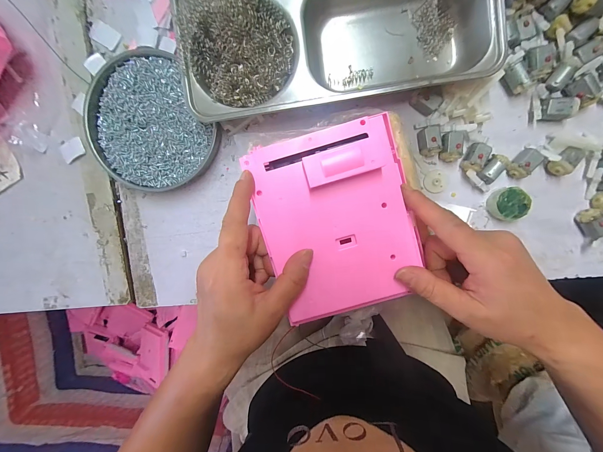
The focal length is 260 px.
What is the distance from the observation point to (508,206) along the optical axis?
0.847 ft

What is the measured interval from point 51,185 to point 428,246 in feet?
1.34

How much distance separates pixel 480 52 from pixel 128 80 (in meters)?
0.34

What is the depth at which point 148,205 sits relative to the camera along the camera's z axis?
30.0 cm

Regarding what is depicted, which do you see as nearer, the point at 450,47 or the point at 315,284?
the point at 315,284

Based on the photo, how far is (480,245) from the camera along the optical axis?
0.18m

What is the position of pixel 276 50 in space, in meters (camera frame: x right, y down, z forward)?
(-0.023, -0.161, 0.238)

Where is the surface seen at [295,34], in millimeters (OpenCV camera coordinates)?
(-5, -173, 234)

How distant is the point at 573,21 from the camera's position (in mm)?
238

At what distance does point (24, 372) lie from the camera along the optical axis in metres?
0.84

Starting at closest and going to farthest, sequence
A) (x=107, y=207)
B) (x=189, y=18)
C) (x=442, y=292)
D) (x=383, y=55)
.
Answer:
(x=442, y=292) → (x=189, y=18) → (x=383, y=55) → (x=107, y=207)

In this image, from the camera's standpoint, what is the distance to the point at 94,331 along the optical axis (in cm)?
94.9

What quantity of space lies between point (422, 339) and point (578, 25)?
37.6 centimetres

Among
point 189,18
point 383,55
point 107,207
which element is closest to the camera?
point 189,18

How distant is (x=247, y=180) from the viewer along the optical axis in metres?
0.21

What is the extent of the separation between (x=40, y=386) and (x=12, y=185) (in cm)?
101.4

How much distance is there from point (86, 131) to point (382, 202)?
309 millimetres

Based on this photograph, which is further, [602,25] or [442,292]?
[602,25]

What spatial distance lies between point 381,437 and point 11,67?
0.51 meters

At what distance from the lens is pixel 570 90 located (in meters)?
0.25

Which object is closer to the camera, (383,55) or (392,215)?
(392,215)

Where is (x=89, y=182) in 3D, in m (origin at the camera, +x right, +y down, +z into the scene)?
(-0.240, -0.050, 0.294)

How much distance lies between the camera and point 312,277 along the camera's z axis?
0.22 metres
